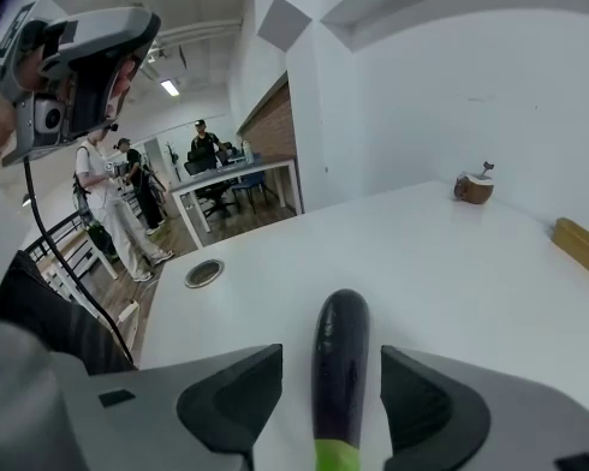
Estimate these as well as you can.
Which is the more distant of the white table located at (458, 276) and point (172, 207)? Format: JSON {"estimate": "point (172, 207)"}
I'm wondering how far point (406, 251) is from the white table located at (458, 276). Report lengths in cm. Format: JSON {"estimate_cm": 8.2}
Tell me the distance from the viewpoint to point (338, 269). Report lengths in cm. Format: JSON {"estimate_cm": 23.0}
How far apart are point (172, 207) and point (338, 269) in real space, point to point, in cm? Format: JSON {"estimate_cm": 484.6}
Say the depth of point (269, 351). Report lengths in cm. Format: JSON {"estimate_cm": 8.3}
